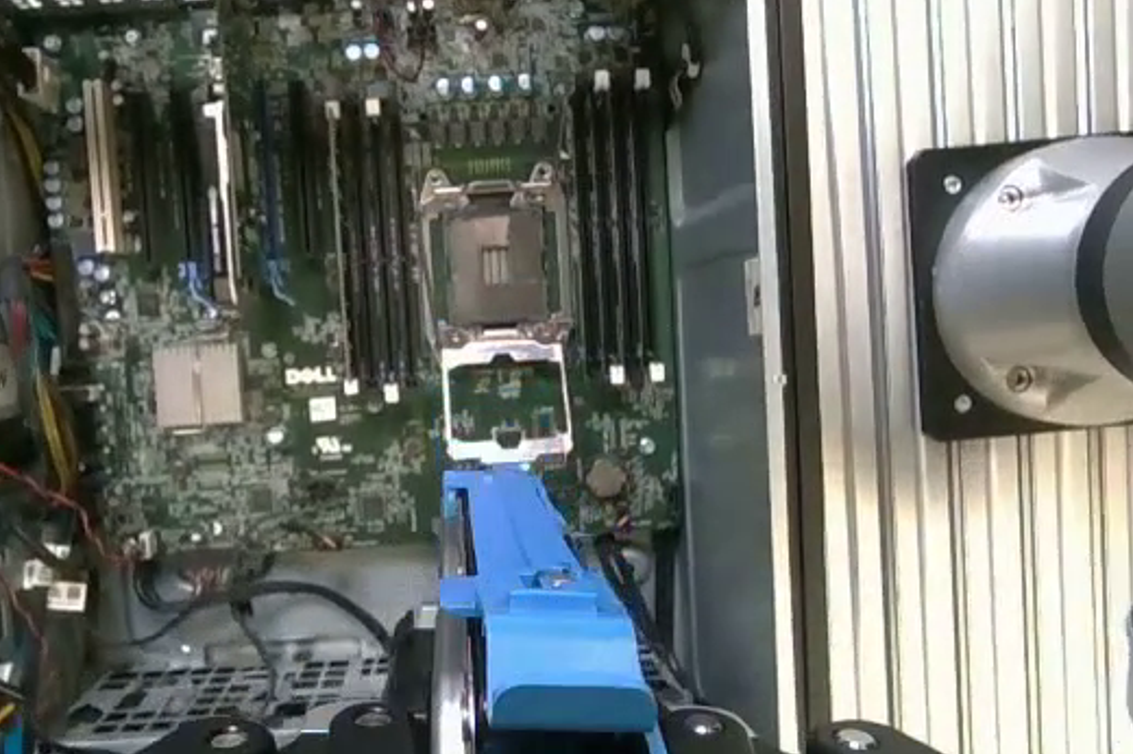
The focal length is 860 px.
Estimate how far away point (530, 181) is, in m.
0.442
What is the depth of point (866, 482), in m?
0.480
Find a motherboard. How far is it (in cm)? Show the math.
Location: (306, 195)
Edge pixels: (73, 266), (666, 230)
Span in pixels = √((666 - 73)² + (266 - 230)²) = 594 px
Actual span ≈ 30.9 cm
Depth = focal length · actual span / span in pixels = 860 · 30.9 / 594 = 44.7 cm
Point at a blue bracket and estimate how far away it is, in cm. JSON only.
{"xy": [563, 670], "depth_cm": 9.3}
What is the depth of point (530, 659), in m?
0.096
